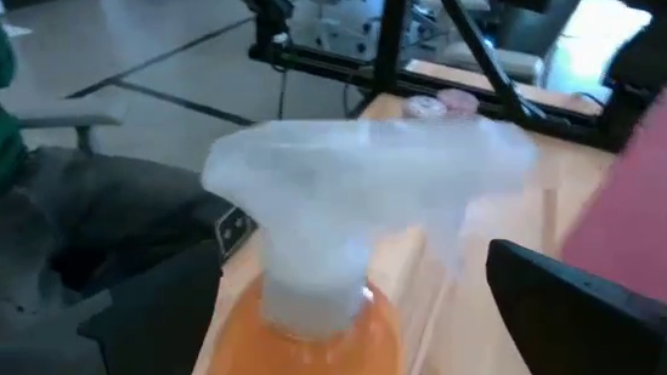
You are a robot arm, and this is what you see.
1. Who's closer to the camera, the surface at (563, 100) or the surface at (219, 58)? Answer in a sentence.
Depth-wise, of the surface at (563, 100) and the surface at (219, 58), the nearer is the surface at (563, 100).
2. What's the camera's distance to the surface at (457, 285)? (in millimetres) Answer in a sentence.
The surface at (457, 285) has a depth from the camera of 381 mm.
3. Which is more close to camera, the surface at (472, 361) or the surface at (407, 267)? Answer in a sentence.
Of the surface at (472, 361) and the surface at (407, 267), the one in front from the camera's view is the surface at (472, 361).
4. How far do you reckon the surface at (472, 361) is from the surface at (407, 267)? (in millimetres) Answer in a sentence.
Measured in 3D, the distance from the surface at (472, 361) to the surface at (407, 267) is 105 mm.
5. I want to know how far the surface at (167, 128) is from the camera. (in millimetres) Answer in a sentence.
The range from the camera to the surface at (167, 128) is 2080 mm.
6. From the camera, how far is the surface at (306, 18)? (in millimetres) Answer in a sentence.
The surface at (306, 18) is at a depth of 3341 mm.
